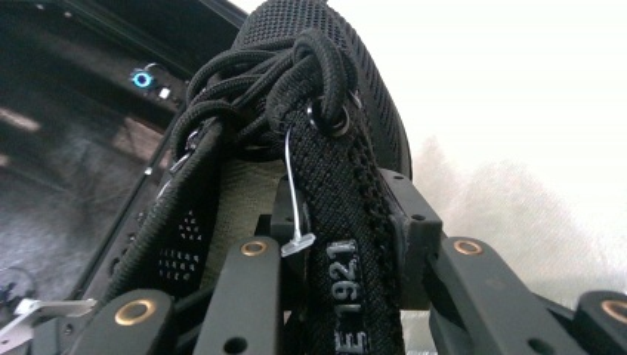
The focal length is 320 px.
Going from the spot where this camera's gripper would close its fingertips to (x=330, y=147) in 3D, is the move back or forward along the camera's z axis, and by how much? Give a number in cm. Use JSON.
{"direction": "back", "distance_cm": 2.8}

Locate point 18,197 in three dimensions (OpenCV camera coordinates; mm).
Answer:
(-952, 66, 1032)

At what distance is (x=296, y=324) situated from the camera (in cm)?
7.9

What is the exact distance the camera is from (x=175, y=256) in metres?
0.092

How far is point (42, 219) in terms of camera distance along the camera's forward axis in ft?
3.444

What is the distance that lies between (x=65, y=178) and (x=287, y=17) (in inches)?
51.39

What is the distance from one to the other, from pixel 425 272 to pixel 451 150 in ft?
1.304

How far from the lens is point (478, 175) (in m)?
0.392

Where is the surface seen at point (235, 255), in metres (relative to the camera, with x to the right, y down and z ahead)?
(-0.017, 0.017, 0.072)

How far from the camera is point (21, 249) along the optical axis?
3.283 ft

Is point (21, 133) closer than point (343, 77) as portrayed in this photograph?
No

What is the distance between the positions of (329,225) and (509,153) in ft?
1.180

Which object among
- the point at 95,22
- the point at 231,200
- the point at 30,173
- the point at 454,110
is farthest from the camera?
the point at 95,22

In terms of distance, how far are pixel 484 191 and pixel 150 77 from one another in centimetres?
136.7

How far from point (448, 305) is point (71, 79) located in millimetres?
1534

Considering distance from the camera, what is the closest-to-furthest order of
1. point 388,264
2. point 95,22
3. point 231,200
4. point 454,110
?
1. point 388,264
2. point 231,200
3. point 454,110
4. point 95,22

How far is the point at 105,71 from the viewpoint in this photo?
4.210ft

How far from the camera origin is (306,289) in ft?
0.259

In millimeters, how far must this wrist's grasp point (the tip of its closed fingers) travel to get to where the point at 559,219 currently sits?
292

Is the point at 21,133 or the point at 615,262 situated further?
the point at 21,133

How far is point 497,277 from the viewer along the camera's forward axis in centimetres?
6.3

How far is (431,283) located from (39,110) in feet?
4.838

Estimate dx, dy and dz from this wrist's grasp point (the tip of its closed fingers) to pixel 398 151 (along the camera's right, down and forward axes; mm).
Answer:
(32, -19, 42)

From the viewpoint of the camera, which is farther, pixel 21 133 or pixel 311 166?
pixel 21 133

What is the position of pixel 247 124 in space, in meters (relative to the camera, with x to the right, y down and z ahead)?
(-0.023, -0.018, 0.113)

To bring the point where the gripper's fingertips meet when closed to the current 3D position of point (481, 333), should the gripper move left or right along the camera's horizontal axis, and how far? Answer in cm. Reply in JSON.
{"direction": "right", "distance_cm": 1.9}

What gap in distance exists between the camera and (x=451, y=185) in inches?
16.60
